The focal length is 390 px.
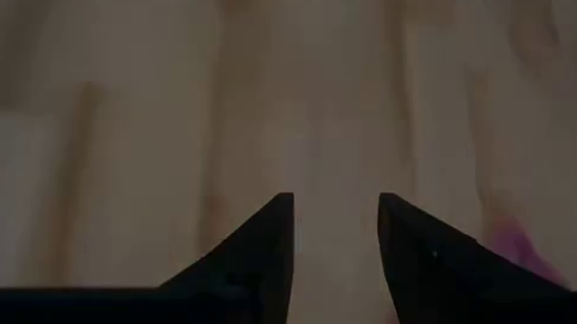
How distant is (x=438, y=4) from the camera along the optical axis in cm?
31.3

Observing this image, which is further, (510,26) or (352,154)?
(510,26)

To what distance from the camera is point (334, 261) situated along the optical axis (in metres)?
0.241

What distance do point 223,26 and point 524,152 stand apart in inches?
9.52

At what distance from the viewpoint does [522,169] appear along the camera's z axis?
276mm

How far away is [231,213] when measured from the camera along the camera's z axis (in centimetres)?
24.2

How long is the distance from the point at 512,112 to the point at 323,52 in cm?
15.4

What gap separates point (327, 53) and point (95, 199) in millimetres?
183

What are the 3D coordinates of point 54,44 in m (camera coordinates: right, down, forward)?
(-0.156, -0.078, 0.260)

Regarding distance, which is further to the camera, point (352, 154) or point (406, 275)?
point (352, 154)

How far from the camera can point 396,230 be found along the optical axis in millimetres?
88

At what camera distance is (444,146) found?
273 mm

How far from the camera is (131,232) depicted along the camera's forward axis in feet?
0.759

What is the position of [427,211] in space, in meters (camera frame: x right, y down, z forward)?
(0.094, 0.033, 0.257)

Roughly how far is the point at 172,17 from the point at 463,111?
22.5cm

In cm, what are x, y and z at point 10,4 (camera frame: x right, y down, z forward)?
(-18.9, -10.7, 26.5)

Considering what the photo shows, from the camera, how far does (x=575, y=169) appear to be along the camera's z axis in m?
0.281

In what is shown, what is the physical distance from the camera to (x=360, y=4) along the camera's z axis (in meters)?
0.303

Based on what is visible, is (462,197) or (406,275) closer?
(406,275)

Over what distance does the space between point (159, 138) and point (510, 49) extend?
0.283 metres

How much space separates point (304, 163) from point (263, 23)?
112mm

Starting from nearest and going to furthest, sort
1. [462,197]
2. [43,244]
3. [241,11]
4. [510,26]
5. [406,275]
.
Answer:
[406,275]
[43,244]
[462,197]
[241,11]
[510,26]

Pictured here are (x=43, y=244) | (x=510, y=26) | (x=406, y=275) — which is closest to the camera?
(x=406, y=275)
